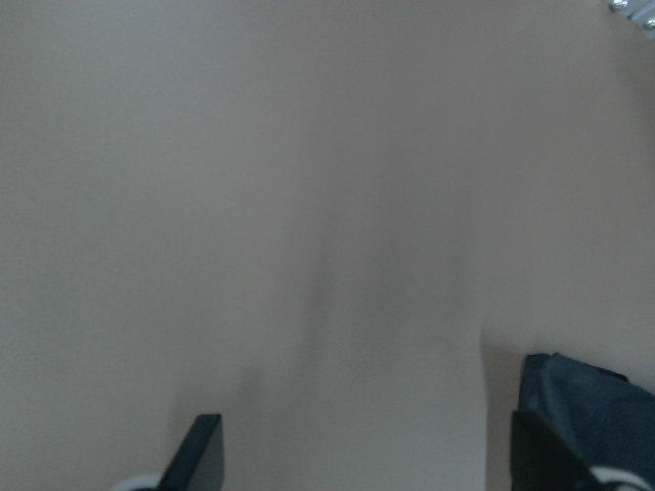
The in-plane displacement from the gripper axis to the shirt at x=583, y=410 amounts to 4.5 in to the right and 1.3 in down.
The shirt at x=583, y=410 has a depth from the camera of 9.3 in.
